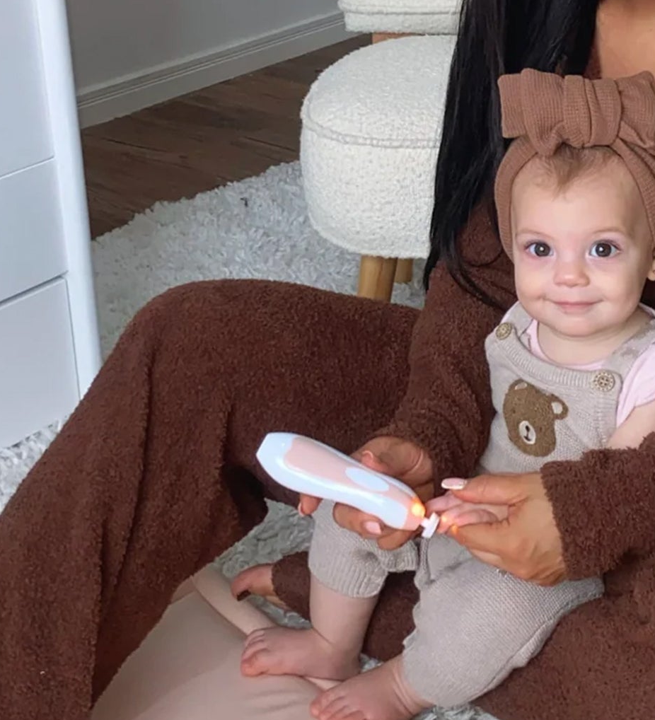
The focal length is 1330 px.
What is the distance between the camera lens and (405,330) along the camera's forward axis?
1.06m

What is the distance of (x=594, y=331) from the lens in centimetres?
88

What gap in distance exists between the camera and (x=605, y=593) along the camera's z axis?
0.89 meters

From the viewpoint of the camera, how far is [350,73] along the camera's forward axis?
4.95 feet

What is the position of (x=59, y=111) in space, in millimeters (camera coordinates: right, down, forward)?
(-267, -248, 1321)

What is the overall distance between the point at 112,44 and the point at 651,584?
1.72 metres

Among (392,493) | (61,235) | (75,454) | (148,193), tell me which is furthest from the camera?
(148,193)

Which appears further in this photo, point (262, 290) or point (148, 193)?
point (148, 193)

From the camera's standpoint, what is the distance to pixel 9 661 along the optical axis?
34.8 inches

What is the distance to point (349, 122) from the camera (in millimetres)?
1429

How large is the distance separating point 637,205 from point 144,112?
165cm

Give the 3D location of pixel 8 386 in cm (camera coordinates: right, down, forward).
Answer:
(-33, 3, 140)

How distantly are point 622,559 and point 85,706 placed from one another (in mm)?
366

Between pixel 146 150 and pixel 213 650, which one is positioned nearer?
pixel 213 650

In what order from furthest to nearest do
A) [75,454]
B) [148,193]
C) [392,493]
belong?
[148,193] > [75,454] > [392,493]

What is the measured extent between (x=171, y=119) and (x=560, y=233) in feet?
5.22

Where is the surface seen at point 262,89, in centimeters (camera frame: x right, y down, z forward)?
(-12, -51, 248)

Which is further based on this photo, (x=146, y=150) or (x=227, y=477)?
(x=146, y=150)

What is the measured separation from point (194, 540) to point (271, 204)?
1024 mm

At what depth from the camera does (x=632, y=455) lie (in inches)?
31.7

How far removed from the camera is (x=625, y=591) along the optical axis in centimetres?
87

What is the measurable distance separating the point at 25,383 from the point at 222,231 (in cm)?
53

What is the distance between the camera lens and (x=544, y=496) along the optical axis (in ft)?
2.61
